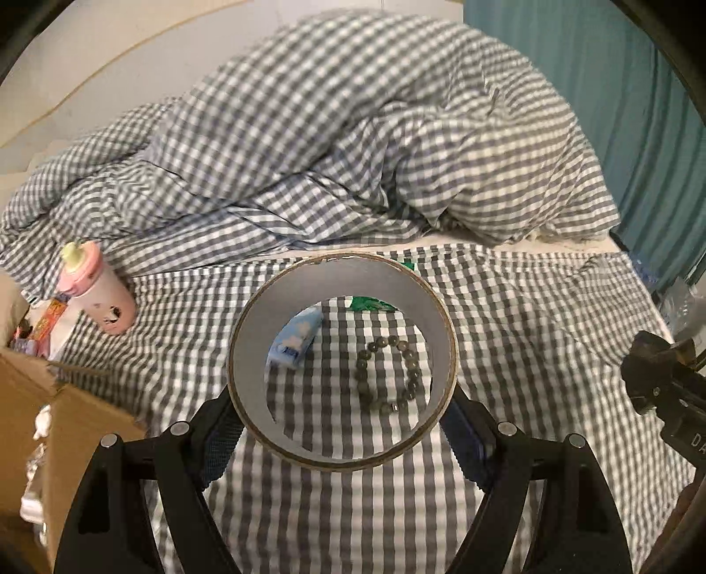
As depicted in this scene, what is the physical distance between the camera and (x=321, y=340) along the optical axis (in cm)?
29.5

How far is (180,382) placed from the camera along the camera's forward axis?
0.264 metres

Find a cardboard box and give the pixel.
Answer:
(49, 406)

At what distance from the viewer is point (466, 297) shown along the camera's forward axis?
0.315 m

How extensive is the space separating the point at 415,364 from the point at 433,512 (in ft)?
0.498

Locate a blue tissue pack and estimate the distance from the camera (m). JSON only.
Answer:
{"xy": [294, 340], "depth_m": 0.274}

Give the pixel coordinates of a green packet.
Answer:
(369, 303)

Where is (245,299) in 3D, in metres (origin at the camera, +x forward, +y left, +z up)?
(0.337, 0.126, 0.004)

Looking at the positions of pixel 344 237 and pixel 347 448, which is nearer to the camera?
pixel 347 448

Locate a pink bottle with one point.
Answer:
(99,292)

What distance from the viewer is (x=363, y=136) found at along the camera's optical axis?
27.5 centimetres

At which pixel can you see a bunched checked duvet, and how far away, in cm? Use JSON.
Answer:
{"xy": [353, 146], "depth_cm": 28.8}

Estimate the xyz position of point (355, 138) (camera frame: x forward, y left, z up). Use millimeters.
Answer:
(280, -14, 192)

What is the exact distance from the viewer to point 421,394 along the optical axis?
24.9 centimetres

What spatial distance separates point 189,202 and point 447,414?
0.364 m

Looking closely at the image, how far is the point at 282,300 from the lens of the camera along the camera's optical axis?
0.383 ft

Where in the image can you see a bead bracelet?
[388, 375]

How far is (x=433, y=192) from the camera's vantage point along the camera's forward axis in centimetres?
29.1

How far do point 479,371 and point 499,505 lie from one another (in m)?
0.241

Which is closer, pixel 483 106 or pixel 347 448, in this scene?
pixel 347 448

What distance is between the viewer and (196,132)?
0.769ft

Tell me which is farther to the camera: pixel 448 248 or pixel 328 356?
pixel 448 248

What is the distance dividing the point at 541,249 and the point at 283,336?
1.330ft
